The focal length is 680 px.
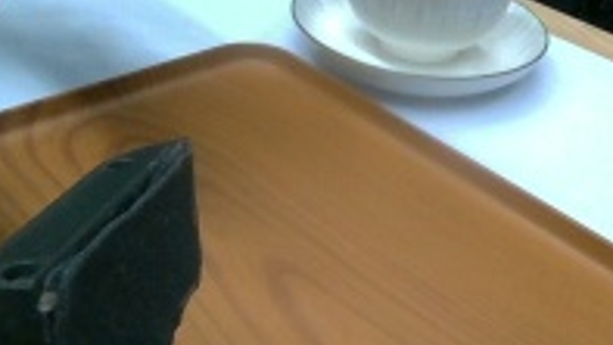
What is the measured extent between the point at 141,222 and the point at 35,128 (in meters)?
0.32

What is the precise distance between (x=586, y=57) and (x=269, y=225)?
30.5 cm

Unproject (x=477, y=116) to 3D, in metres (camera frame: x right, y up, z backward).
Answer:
(0.108, 0.035, -0.413)

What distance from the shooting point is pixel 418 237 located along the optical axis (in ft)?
1.04

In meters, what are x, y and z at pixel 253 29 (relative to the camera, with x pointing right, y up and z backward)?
(-0.037, 0.104, -0.495)

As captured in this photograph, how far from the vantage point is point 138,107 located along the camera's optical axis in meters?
0.40

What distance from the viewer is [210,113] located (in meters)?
0.39

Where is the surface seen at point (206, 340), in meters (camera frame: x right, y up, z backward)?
(-0.037, -0.064, -0.269)

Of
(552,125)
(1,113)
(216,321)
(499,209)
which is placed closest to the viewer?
(216,321)

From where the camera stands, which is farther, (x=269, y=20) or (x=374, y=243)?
(x=269, y=20)

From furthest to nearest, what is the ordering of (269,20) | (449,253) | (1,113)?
1. (269,20)
2. (1,113)
3. (449,253)

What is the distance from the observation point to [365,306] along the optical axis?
0.930 feet

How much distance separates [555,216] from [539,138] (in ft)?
0.30

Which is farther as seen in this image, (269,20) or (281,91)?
(269,20)

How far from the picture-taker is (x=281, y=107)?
0.40 metres

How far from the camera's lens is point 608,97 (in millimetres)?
441

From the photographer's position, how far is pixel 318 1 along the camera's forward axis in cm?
49.2

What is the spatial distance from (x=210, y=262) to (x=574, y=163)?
0.704ft

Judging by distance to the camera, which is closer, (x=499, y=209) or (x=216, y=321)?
(x=216, y=321)

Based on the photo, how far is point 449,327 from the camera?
27.5cm

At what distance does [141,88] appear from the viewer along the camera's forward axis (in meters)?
0.41

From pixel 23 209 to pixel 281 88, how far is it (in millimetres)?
162

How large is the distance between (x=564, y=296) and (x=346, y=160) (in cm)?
13.5
